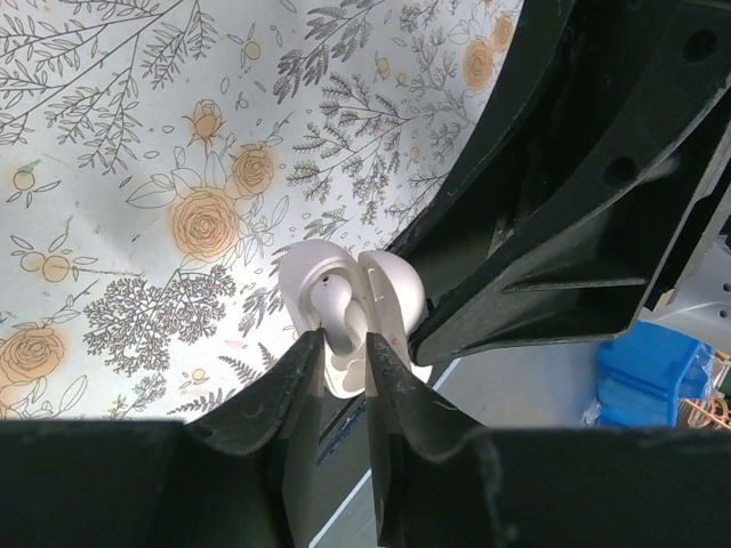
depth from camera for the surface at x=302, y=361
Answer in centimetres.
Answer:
11.2 cm
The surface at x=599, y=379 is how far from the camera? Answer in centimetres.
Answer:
77.2 cm
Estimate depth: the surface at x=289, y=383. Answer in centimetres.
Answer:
9.8 cm
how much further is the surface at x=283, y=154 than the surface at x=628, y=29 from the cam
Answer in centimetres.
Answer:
14.7 cm
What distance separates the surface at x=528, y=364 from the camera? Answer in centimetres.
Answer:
59.8 cm
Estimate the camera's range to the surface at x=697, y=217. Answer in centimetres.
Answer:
15.7 cm
